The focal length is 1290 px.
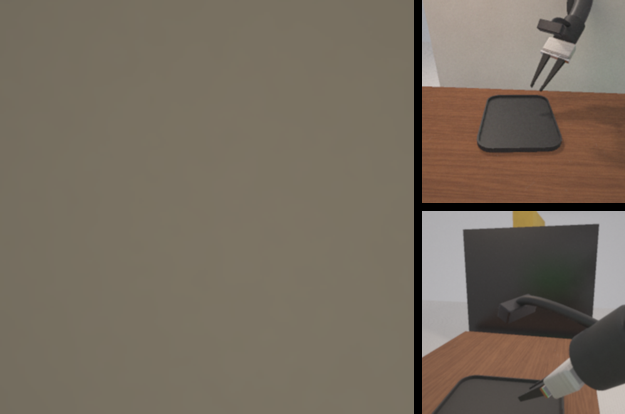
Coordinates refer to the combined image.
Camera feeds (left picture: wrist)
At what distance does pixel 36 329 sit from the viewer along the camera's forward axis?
8.71 inches

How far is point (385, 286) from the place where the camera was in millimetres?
236

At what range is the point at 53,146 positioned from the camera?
0.235 metres

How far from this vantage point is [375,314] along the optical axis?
0.233 meters

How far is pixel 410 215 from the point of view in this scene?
24.3 cm

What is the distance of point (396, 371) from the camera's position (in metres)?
0.230

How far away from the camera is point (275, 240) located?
236 millimetres

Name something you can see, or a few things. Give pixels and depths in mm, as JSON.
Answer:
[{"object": "tray", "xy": [142, 252], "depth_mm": 230}]
